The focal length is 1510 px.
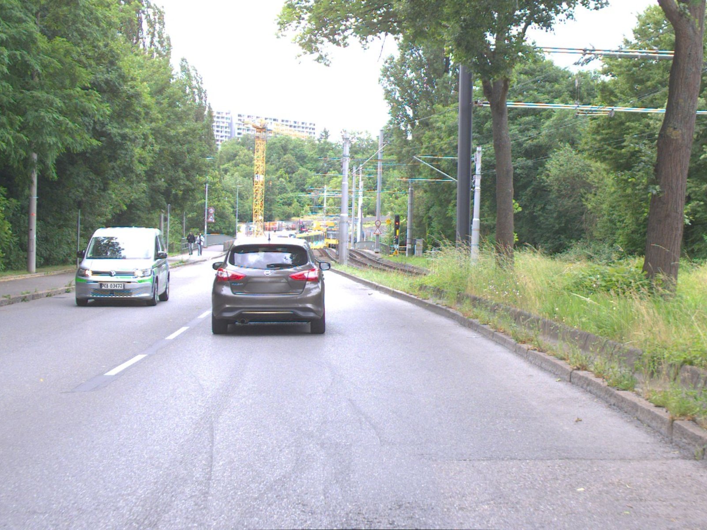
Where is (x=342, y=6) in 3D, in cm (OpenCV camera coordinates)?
(-23, -525, 3091)

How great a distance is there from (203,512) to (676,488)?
116 inches

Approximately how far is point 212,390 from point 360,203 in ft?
196

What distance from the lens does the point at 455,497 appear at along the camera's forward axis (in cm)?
901

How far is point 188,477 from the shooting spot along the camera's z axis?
9.58 m

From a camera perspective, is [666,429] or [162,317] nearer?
[666,429]

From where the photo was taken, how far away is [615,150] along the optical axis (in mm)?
69096

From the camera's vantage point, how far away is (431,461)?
10614 mm

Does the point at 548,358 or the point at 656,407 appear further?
the point at 548,358

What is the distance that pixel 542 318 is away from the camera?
2174cm

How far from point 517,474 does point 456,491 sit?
31.7 inches

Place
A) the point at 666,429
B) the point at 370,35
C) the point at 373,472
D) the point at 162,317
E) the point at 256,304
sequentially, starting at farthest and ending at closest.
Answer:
the point at 370,35, the point at 162,317, the point at 256,304, the point at 666,429, the point at 373,472

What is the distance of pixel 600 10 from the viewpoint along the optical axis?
26.6 metres

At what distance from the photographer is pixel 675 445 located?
11343 mm

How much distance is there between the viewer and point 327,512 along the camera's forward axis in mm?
8503

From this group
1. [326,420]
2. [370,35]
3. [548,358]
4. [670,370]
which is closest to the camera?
[326,420]

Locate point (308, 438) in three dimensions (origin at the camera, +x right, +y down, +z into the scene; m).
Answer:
(-0.35, 1.31, 11.57)

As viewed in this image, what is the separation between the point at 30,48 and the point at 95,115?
833cm

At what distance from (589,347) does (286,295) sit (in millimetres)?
7294

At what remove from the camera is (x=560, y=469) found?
10.1 m

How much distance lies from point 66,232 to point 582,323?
41.2m

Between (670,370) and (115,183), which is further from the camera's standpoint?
(115,183)

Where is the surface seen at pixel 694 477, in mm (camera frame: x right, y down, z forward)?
(2187, 1353, 9692)
